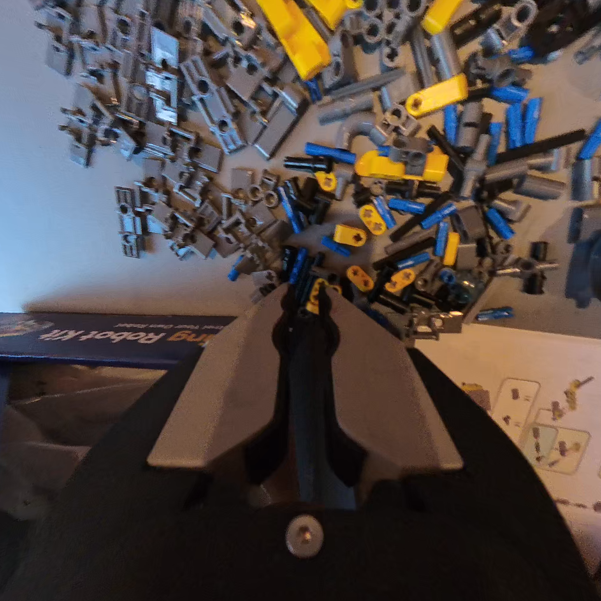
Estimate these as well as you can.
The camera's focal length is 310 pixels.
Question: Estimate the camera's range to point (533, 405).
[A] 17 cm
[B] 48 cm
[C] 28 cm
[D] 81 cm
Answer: A

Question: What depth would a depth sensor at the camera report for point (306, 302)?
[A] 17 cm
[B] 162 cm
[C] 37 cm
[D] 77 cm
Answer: A

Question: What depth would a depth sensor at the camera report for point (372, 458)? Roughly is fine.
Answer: 6 cm

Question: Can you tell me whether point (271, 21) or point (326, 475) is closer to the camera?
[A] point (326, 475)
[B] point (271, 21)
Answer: B

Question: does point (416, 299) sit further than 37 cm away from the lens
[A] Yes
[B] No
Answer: B

